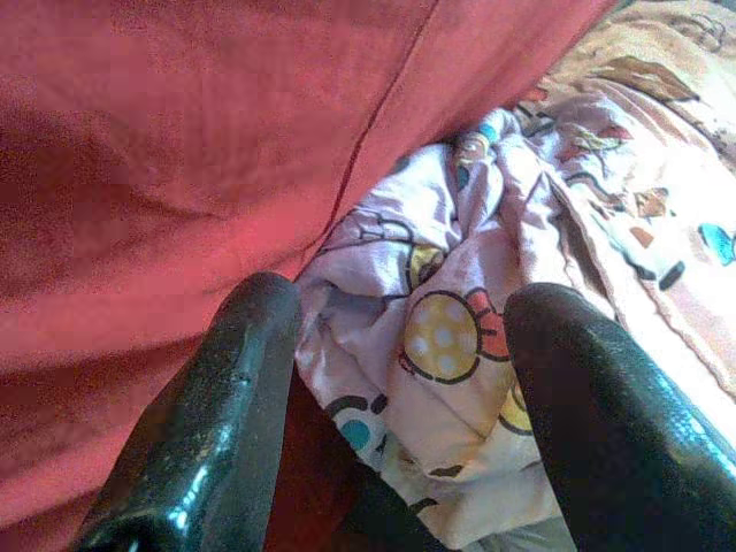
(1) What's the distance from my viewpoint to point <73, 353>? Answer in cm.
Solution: roughly 9.8 centimetres
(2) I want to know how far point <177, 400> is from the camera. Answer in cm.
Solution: roughly 6.2 centimetres
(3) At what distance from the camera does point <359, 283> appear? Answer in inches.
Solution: roughly 10.7 inches
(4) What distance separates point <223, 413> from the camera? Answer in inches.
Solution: roughly 2.4 inches
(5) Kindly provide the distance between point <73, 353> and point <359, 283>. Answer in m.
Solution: roughly 0.183 metres
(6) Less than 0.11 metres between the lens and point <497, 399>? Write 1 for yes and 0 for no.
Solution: 0
